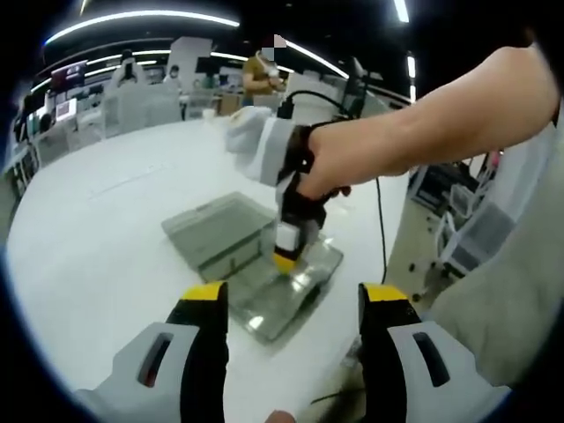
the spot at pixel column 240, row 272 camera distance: 25 cm
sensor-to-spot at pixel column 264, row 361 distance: 15 cm
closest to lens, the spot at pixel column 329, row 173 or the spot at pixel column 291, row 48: The spot at pixel column 329, row 173
